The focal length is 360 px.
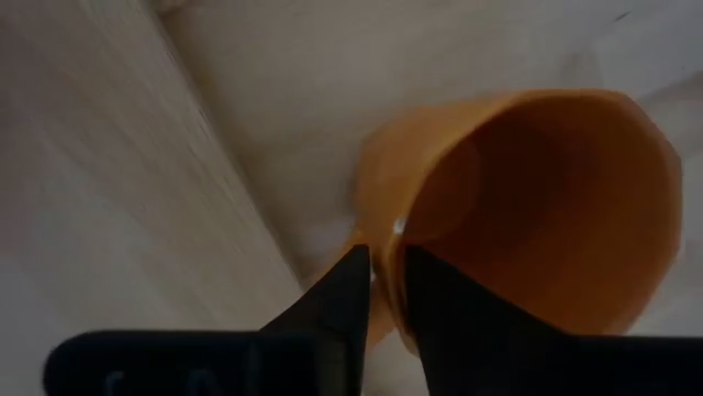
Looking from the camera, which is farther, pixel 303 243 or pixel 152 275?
pixel 303 243

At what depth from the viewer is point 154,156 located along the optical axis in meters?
0.123

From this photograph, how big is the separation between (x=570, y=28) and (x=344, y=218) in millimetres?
158

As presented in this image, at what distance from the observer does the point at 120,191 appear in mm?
124

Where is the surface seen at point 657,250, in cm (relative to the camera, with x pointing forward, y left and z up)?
(11.1, -9.6, -1.5)

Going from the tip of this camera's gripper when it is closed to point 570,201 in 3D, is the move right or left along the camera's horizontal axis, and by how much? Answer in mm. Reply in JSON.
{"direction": "right", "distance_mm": 74}

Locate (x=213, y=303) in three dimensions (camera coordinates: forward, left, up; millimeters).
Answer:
(143, 57, -41)

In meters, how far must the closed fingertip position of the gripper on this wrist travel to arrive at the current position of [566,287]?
0.069

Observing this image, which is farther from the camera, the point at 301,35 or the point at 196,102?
the point at 301,35

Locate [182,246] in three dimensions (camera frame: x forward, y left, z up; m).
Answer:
(0.134, 0.065, -0.017)

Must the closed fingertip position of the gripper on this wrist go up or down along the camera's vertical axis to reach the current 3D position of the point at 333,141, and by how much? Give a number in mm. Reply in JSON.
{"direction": "up", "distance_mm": 50}

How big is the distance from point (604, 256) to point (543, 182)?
1.53 inches

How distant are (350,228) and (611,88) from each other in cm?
17.0

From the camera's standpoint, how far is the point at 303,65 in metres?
0.166

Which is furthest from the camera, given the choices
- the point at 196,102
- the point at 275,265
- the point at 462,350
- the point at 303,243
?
the point at 303,243

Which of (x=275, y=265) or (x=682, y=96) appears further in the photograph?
(x=682, y=96)

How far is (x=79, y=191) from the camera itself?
0.121m

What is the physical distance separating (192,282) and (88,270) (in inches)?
1.43

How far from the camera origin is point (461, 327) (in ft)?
0.205

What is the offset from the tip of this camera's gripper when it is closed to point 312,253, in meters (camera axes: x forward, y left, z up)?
(0.084, 0.033, -0.009)

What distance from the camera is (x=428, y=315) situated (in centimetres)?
8.0

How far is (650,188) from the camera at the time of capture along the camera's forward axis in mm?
112

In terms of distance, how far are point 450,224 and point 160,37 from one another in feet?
0.488

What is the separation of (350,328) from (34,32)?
12.8 centimetres

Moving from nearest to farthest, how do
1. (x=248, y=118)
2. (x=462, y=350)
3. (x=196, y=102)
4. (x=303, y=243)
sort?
(x=462, y=350) < (x=196, y=102) < (x=248, y=118) < (x=303, y=243)

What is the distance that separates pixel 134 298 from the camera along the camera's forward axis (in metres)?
0.136

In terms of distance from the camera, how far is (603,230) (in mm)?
126
